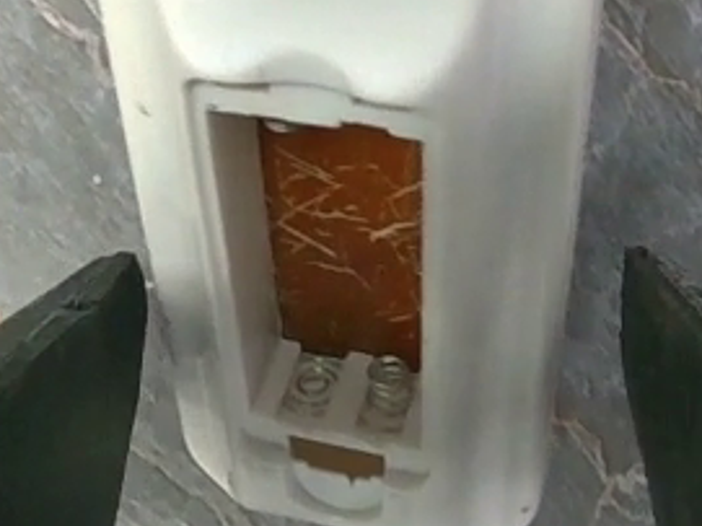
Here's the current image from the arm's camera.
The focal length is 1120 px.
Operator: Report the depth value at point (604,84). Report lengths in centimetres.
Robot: 16.2
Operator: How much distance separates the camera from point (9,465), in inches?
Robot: 3.9
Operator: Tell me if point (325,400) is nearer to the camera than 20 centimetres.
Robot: Yep.
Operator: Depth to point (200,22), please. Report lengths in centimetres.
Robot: 9.2
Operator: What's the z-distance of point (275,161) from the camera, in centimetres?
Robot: 11.9
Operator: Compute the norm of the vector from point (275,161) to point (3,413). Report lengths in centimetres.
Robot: 3.8
